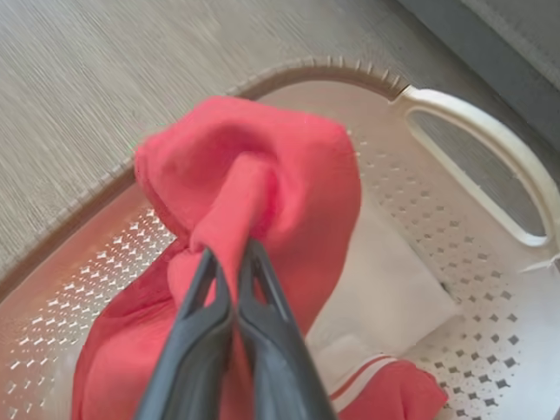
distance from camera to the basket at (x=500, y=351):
10.2 inches
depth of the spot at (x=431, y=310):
12.3 inches
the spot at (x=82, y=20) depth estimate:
15.3 inches
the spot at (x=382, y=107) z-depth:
9.3 inches
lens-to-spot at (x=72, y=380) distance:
10.1 inches
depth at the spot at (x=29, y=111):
14.4 inches
